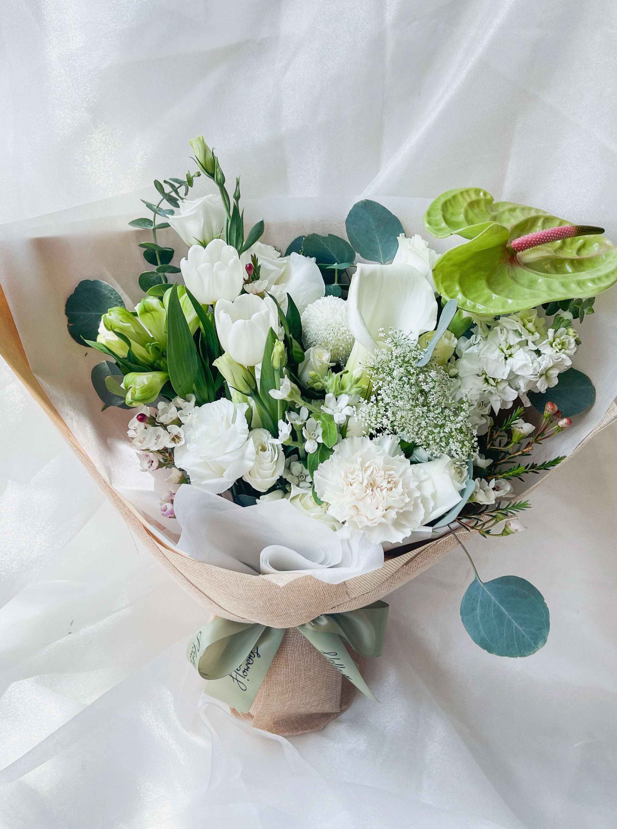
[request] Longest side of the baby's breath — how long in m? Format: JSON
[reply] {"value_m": 0.083}
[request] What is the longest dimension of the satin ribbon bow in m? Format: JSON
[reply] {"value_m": 0.154}
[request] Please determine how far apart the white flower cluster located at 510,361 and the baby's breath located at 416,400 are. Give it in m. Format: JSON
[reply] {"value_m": 0.070}
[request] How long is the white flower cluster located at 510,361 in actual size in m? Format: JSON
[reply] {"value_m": 0.082}
